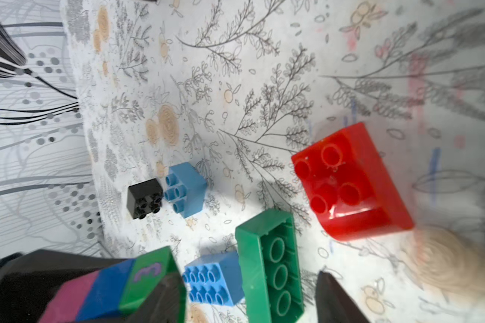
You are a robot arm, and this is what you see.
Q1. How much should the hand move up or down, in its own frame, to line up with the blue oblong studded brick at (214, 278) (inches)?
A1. down by 3.2 in

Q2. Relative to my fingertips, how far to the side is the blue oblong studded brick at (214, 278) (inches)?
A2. left by 1.0 in

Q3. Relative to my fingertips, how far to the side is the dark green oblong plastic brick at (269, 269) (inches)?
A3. right by 0.5 in

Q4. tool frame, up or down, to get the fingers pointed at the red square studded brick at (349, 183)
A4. up

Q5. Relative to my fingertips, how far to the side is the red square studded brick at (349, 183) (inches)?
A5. right by 1.6 in

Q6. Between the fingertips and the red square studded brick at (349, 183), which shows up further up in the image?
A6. the red square studded brick at (349, 183)

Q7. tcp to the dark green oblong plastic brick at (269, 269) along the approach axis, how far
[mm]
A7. around 36 mm

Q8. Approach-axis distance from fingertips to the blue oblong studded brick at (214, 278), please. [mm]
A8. around 65 mm

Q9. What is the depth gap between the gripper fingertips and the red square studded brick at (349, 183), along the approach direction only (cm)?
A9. around 2.0 cm

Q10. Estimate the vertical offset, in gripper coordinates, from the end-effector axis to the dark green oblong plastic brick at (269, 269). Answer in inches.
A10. down by 1.4 in

